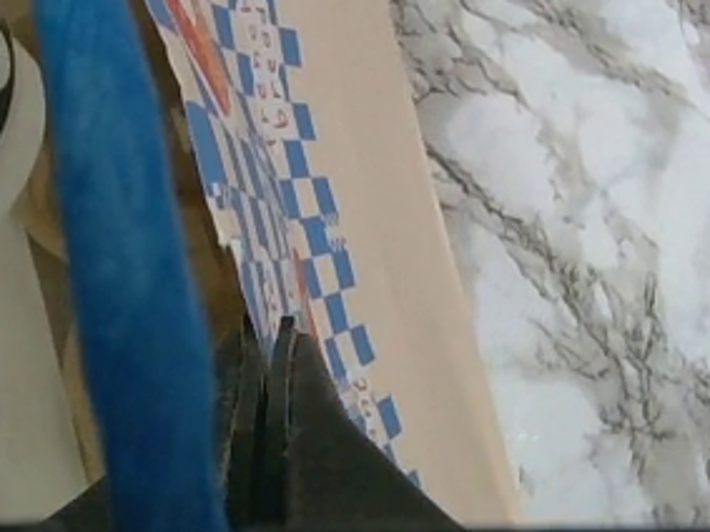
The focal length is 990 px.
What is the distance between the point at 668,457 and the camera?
481 mm

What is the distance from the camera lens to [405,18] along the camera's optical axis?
1.546 feet

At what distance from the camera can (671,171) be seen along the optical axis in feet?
1.594

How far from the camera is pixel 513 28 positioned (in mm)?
478

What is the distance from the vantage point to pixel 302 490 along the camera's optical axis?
87 millimetres

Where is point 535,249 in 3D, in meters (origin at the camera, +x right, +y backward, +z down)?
(0.086, -0.476, -0.008)

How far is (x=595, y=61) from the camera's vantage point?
1.584 feet

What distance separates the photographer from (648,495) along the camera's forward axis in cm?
47.9

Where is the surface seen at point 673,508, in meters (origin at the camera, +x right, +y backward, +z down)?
(0.152, -0.480, 0.115)

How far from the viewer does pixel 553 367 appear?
475 millimetres

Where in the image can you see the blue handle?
(109, 244)
